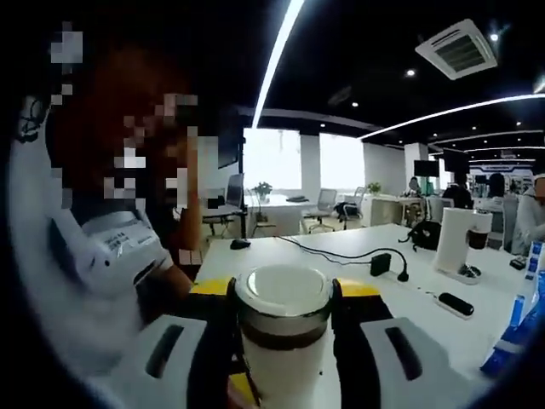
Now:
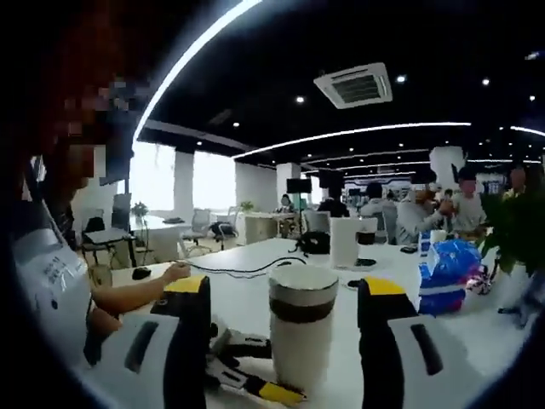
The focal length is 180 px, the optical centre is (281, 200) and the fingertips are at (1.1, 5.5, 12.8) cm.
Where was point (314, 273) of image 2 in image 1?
[300, 287]
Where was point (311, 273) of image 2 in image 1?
[295, 286]
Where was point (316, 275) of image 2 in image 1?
[303, 290]
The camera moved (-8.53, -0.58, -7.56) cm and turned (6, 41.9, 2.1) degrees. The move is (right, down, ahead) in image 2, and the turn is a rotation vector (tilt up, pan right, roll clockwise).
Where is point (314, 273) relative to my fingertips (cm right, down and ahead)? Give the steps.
Match in image 1: (300, 287)
Lens distortion: small
Without the rotation = (300, 287) rotated by (-6, -41.9, -2.1) degrees = (152, 338)
Parallax in x = 152 - 314 = -162 px
Pixels from centre = 152 - 281 = -129 px
Depth = (focal length * move right - pixels from centre * move ahead) / parallax = (180 * (-8.53) - (-129) * (-7.56)) / (-162) = (-1535.4 - 975.24) / (-162) = -2510.64 / (-162) = 15.5 cm
Right of the camera ≈ 3.0 cm
Down from the camera ≈ 6.8 cm
From the fingertips = (right, down, depth) - fingertips = (3.0, 6.8, 15.5) - (1.1, 5.5, 12.8) = (1.9, 1.3, 2.7) cm
Would closing now pinch that exact spot? no
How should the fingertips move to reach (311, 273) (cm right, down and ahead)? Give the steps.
Match in image 1: (295, 286)
Lens distortion: small
Without the rotation = (295, 286) rotated by (-6, -41.9, -2.1) degrees = (144, 340)
Parallax in x = 144 - 311 = -167 px
Pixels from centre = 144 - 281 = -137 px
Depth = (focal length * move right - pixels from centre * move ahead) / parallax = (180 * (-8.53) - (-137) * (-7.56)) / (-167) = (-1535.4 - 1035.72) / (-167) = -2571.12 / (-167) = 15.4 cm
Right of the camera ≈ 2.7 cm
Down from the camera ≈ 6.7 cm
From the fingertips = (right, down, depth) - fingertips = (2.7, 6.7, 15.4) - (1.1, 5.5, 12.8) = (1.6, 1.2, 2.6) cm
Would closing now pinch that exact spot? no
